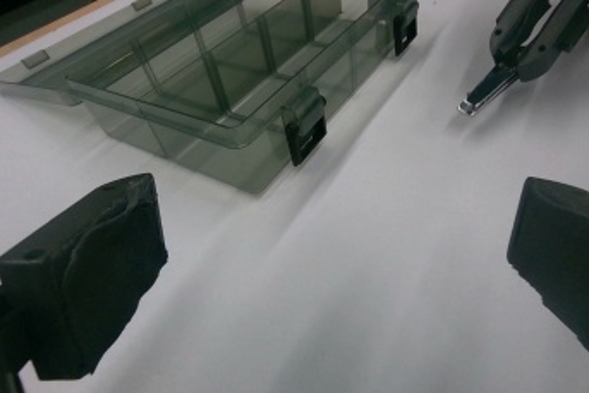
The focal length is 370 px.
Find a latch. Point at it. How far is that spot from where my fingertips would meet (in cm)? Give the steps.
Where the fingertips would meet: at (342, 212), depth ≈ 11.2 cm
Latch: at (304, 120), depth ≈ 17.0 cm
Ahead = object depth − fingertip depth = 17.0 − 11.2 = 5.8 cm
Right of the fingertips ≈ -1.2 cm
Down from the fingertips ≈ -4.1 cm
Total distance = √(ahead² + right² + down²) = √(5.8² + (-1.2)² + (-4.1)²) = 7.2 cm
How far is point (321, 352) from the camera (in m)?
0.127
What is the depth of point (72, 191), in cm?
20.2
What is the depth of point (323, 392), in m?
0.118
